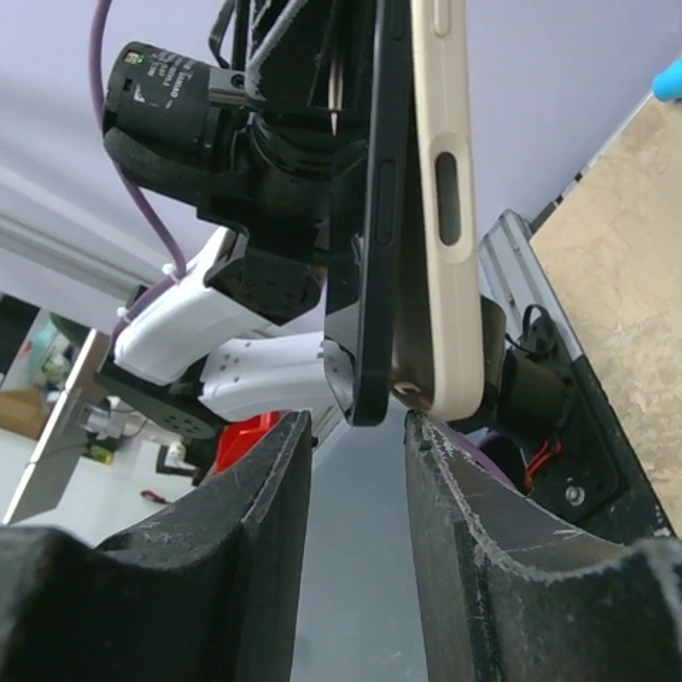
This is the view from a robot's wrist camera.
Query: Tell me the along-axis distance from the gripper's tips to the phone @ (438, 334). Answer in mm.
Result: 16 mm.
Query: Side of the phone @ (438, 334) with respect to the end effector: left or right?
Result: Right.
